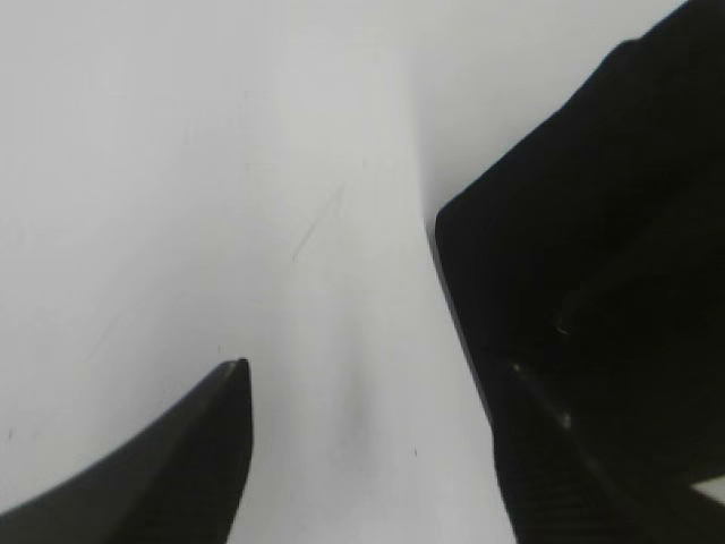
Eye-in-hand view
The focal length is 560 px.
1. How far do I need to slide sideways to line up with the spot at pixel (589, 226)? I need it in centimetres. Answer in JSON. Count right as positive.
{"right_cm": 7.4}
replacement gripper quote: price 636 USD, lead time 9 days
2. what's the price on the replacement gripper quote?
The replacement gripper is quoted at 636 USD.
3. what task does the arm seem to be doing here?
probably handling a piece of dark cloth
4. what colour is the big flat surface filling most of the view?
white or light grey
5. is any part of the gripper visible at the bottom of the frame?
Yes, dark gripper fingers show at the bottom edge.
